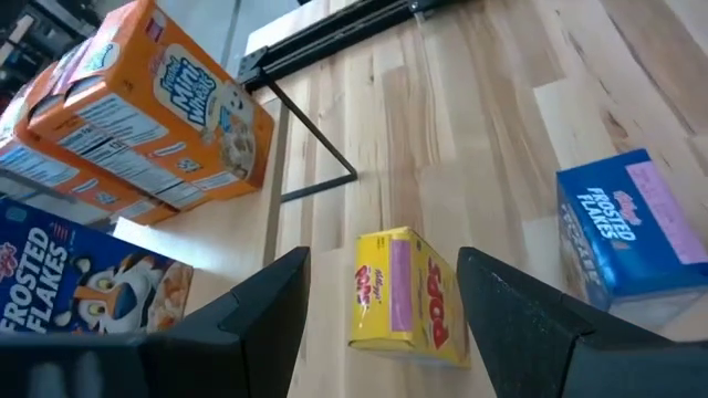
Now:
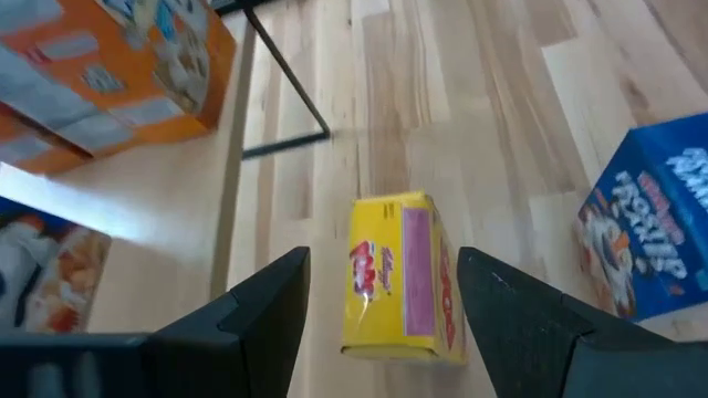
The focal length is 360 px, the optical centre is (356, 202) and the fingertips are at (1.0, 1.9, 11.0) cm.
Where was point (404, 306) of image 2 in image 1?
[390, 311]
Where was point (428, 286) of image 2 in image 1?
[408, 296]
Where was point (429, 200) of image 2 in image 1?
[412, 233]
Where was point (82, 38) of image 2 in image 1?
[177, 143]
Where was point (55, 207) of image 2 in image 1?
[156, 247]
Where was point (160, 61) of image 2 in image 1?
[223, 148]
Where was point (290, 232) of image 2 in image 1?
[326, 260]
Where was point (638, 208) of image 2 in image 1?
[575, 231]
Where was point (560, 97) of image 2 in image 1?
[549, 132]
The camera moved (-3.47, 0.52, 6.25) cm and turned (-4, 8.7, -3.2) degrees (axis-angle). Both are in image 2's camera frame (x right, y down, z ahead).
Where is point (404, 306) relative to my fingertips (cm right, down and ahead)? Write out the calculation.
Match in image 1: (390, 311)
Lens distortion: small
Without the rotation = (390, 311) rotated by (4, -8.7, 3.2) degrees = (330, 284)
Shift in x = 330 - 404 = -74 px
Pixels from centre = 330 - 356 = -26 px
Depth = (focal length × move right - pixels from centre × move ahead) / shift = (360 × (-3.47) - (-26) × 6.25) / (-74) = (-1249.2 - (-162.5)) / (-74) = -1086.7 / (-74) = 14.7 cm
Right of the camera = (x - centre x) × depth / focal length = (404 - 356) × 14.7 / 360 = 2.0 cm
Down from the camera = (y - centre y) × depth / focal length = (306 - 202) × 14.7 / 360 = 4.2 cm
From the fingertips = (right, down, depth) - fingertips = (2.0, 4.2, 14.7) - (1.0, 1.9, 11.0) = (1.0, 2.3, 3.7) cm
Would the fingertips close on that exact spot? no
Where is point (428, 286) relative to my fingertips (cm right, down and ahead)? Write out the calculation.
Match in image 1: (408, 296)
Lens distortion: small
Without the rotation = (408, 296) rotated by (4, -8.7, 3.2) degrees = (348, 270)
Shift in x = 348 - 428 = -80 px
Pixels from centre = 348 - 356 = -8 px
Depth = (focal length × move right - pixels from centre × move ahead) / shift = (360 × (-3.47) - (-8) × 6.25) / (-80) = (-1249.2 - (-50)) / (-80) = -1199.2 / (-80) = 15.0 cm
Right of the camera = (x - centre x) × depth / focal length = (428 - 356) × 15.0 / 360 = 3.0 cm
Down from the camera = (y - centre y) × depth / focal length = (286 - 202) × 15.0 / 360 = 3.5 cm
From the fingertips = (right, down, depth) - fingertips = (3.0, 3.5, 15.0) - (1.0, 1.9, 11.0) = (2.0, 1.6, 4.0) cm
Would the fingertips close on that exact spot? no
